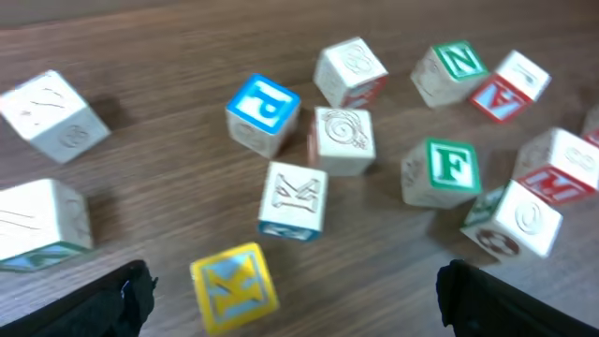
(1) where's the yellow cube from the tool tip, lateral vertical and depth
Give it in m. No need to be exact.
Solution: left 0.03, down 0.03, forward 0.02
